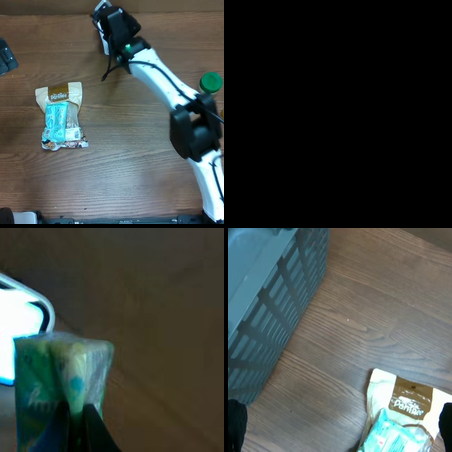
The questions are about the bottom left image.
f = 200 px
**Work out which of the green packet near column 62, row 368 and the point at column 173, row 365 is closer to the camera.**
green packet near column 62, row 368

**Work out which of the point at column 162, row 249 and the point at column 215, row 302 is closer to the camera.**
point at column 162, row 249

**Work out which of the point at column 133, row 393 and the point at column 139, row 335 is closer to the camera.**
point at column 139, row 335

**Please determine how far apart the point at column 133, row 393 and the green packet near column 62, row 368 are. Measure in mm.**
304

**Find the depth of the point at column 212, row 376. Measure in mm.**
320

**Report the depth value at the point at column 55, row 316. Measure in mm.**
294

